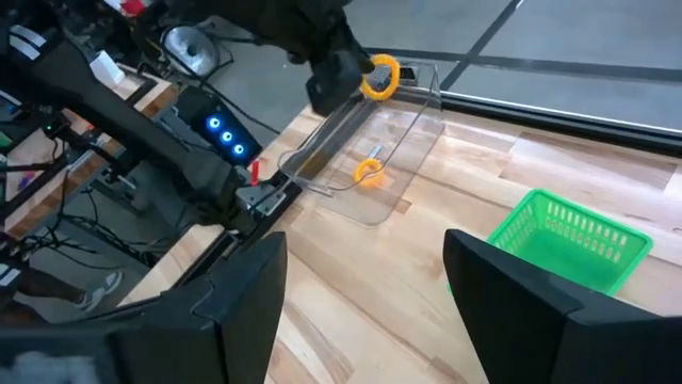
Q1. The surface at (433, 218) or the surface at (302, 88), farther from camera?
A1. Farther: the surface at (302, 88)

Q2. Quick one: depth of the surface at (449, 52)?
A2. The surface at (449, 52) sits about 218 cm away.

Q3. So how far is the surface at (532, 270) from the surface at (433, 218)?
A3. The distance is about 42 cm.

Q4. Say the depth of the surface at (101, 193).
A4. Around 244 cm.

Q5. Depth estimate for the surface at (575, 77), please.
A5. Estimated at 162 cm.

